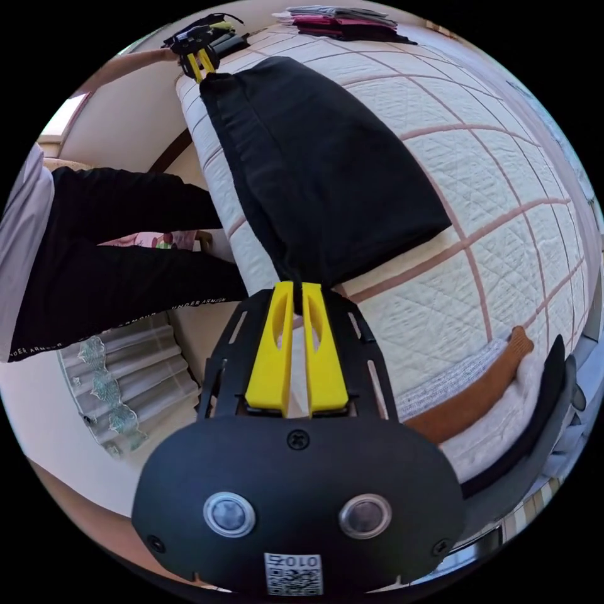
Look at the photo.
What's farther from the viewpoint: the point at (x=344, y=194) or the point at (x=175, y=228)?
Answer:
That's the point at (x=175, y=228).
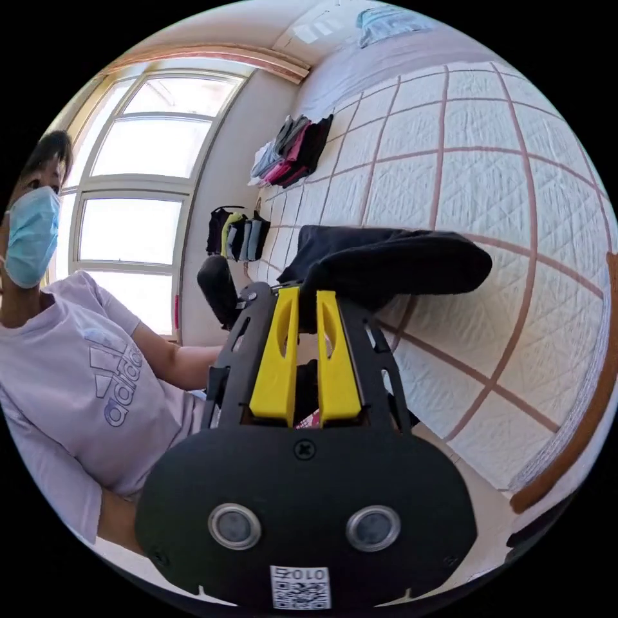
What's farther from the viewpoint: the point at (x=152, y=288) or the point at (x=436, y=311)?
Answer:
That's the point at (x=152, y=288).
